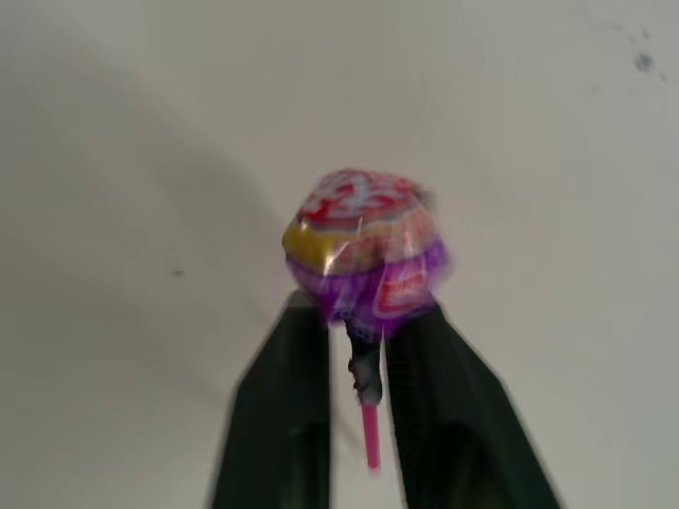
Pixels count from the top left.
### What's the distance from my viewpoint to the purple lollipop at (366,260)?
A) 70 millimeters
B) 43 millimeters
A) 70 millimeters

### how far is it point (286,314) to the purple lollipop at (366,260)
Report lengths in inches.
0.8 inches

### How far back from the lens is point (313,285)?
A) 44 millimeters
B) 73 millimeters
B) 73 millimeters

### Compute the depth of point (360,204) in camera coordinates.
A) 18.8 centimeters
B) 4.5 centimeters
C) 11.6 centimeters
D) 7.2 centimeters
D) 7.2 centimeters

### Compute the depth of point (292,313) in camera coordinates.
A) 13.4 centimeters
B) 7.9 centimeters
B) 7.9 centimeters

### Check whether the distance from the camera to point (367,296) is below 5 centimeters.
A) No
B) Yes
A) No

